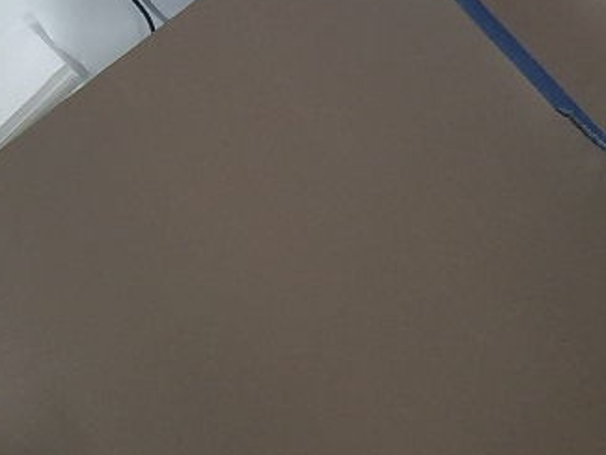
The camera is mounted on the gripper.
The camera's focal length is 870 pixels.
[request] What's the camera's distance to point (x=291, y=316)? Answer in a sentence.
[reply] The camera is separated from point (x=291, y=316) by 46.8 centimetres.
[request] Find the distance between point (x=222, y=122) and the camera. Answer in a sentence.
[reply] The estimated depth of point (x=222, y=122) from the camera is 51.2 centimetres.
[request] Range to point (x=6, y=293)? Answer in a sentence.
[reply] The distance between the camera and point (x=6, y=293) comes out to 51.5 centimetres.
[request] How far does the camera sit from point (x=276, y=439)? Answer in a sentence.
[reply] Point (x=276, y=439) is at a depth of 45.0 centimetres.
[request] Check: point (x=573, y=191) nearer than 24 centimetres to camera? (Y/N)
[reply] N
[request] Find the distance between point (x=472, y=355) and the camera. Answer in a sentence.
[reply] From the viewpoint of this photo, point (x=472, y=355) is 43.9 centimetres away.
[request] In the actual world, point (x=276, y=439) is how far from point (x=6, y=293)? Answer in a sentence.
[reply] The estimated distance from point (x=6, y=293) to point (x=276, y=439) is 18.8 centimetres.
